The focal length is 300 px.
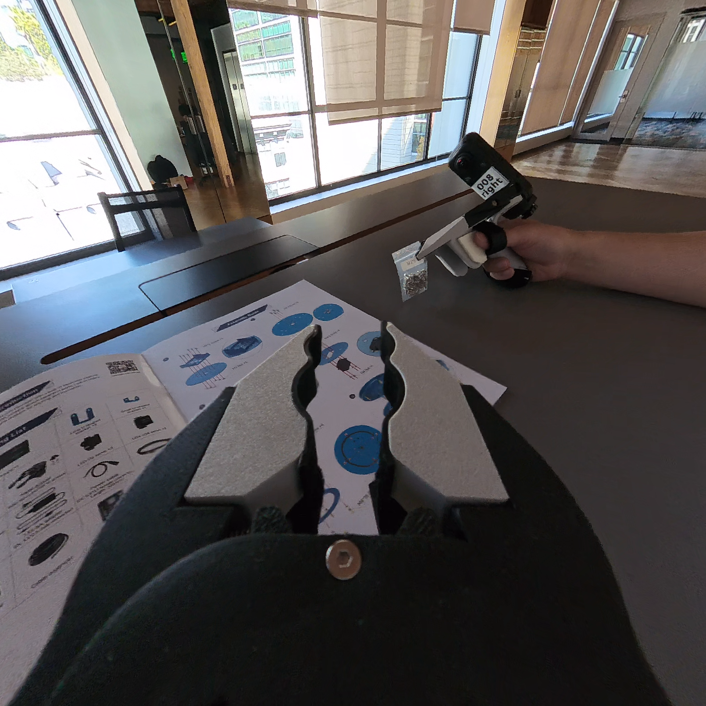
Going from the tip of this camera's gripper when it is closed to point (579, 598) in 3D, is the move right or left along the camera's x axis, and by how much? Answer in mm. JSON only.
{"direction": "right", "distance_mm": 38}

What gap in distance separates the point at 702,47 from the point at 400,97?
480.7 cm

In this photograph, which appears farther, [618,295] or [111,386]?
[618,295]

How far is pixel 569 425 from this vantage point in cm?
22.6

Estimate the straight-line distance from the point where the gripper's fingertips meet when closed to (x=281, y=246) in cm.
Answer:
40.9

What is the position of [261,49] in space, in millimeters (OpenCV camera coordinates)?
(-886, -2954, 2882)

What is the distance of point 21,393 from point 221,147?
2.926 metres

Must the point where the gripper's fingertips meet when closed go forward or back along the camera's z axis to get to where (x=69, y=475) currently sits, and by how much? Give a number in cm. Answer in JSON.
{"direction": "forward", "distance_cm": 3.6}

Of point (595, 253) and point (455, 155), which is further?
point (455, 155)

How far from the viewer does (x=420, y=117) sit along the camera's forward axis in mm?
4715

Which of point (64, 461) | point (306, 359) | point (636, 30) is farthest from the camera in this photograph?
point (636, 30)

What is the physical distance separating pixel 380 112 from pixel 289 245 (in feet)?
15.086

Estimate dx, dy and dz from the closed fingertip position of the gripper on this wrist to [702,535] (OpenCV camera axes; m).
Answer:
(0.200, 0.119, 0.016)

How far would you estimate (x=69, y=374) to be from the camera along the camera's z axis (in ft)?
0.834

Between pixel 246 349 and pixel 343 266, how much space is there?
0.686ft

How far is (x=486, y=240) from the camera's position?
33.0 cm

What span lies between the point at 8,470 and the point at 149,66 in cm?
286.8

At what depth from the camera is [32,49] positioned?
79.19 inches

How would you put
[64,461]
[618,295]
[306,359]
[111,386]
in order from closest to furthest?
[306,359]
[64,461]
[111,386]
[618,295]

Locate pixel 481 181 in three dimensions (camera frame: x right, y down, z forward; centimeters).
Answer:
(16.7, -22.2, 38.5)

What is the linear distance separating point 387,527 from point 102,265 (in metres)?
1.876

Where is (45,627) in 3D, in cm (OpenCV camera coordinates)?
(-14.1, 12.6, 13.6)

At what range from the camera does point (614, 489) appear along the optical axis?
19.0 cm

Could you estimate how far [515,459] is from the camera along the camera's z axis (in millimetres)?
71

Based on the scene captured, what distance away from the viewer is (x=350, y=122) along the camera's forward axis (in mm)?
3704

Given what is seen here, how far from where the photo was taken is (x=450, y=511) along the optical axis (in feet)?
0.205

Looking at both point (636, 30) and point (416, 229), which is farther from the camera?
point (636, 30)
